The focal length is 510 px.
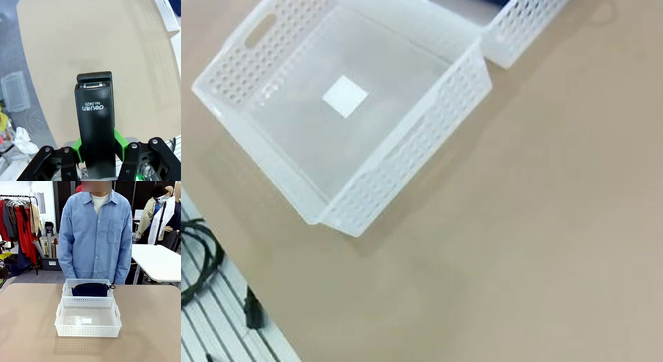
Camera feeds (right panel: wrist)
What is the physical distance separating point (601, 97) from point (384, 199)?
21.7 cm

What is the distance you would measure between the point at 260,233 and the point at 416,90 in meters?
0.224

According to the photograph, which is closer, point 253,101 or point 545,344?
point 545,344

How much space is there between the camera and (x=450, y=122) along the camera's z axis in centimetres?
46.1

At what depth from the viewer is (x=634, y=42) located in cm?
44.0

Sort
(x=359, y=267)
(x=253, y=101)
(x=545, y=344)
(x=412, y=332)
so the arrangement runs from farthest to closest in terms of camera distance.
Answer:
1. (x=253, y=101)
2. (x=359, y=267)
3. (x=412, y=332)
4. (x=545, y=344)

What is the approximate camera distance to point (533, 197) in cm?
42.1

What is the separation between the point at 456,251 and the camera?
16.82 inches

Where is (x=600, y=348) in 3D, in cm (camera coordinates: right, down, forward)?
(13.6, 11.9, 34.9)

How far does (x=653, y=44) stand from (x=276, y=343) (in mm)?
559

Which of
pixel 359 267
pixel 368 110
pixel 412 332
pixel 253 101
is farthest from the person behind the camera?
pixel 253 101

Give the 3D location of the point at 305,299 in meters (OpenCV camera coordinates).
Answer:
(-0.110, 0.112, 0.467)

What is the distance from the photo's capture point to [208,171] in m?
0.599

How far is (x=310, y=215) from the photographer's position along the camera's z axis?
0.410m

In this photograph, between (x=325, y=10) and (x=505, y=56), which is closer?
(x=505, y=56)

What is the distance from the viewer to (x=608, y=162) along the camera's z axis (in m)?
0.406

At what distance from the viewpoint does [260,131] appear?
1.903 ft

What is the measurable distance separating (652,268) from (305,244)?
12.70 inches

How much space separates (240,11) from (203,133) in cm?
21.6

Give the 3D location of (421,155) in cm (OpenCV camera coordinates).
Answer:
(0.0, -2.3, 46.0)

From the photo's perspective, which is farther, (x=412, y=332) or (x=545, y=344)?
(x=412, y=332)

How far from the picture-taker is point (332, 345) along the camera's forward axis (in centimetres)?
43.6

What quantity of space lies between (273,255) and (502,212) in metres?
0.239
